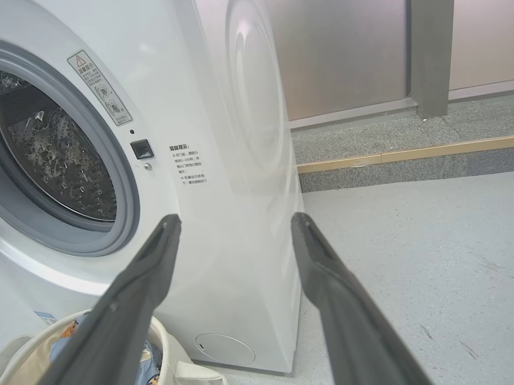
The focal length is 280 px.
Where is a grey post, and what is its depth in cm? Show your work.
Position in the image: (430, 48)
Endpoints: (408, 49), (451, 49)
Size in pixels = 451 - 408 = 43 px
True size: about 14.2 cm
Depth = focal length * true size / size in pixels = 280 * 14.2 / 43 = 92.5 cm
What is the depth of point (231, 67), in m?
0.345
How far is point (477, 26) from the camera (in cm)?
90.7
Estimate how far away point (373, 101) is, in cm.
113.8
